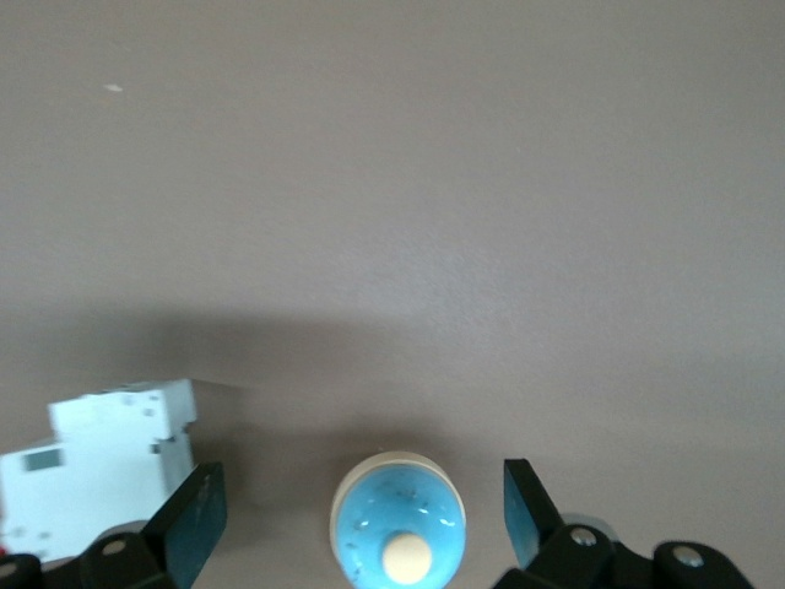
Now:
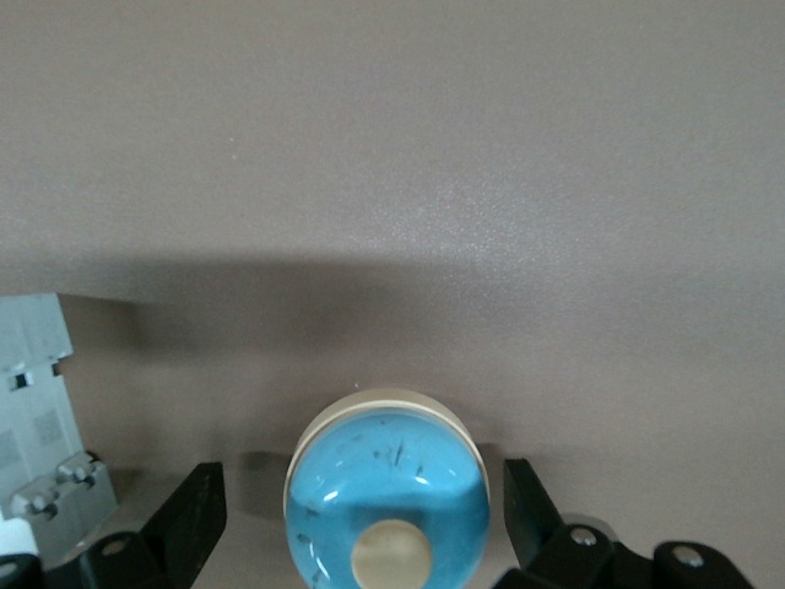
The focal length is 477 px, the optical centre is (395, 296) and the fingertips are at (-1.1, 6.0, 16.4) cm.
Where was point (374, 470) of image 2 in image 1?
[395, 504]
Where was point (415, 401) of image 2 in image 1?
[421, 461]
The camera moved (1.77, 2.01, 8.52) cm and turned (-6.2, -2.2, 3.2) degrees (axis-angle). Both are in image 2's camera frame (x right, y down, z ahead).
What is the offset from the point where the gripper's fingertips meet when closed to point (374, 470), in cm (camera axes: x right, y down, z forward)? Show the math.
Same point in image 1: (395, 504)
Lens distortion: small
Without the rotation = (395, 504) rotated by (6.2, 2.2, -3.2) degrees = (423, 445)
Parallax in x = 423 - 374 = 49 px
Pixels from centre = 423 - 395 = 28 px
Depth = (focal length * move right - pixels from centre * move ahead) / parallax = (477 * 1.77 - 28 * 8.52) / 49 = (844.29 - 238.56) / 49 = 605.73 / 49 = 12.4 cm
Right of the camera = (x - centre x) * depth / focal length = (374 - 395) * 12.4 / 477 = -0.5 cm
Down from the camera = (y - centre y) * depth / focal length = (470 - 296) * 12.4 / 477 = 4.5 cm
Offset = (right, down, depth) - fingertips = (-0.5, 4.5, 12.4) - (-1.1, 6.0, 16.4) = (0.6, -1.5, -4.0) cm
Would closing now pinch that exact spot? no
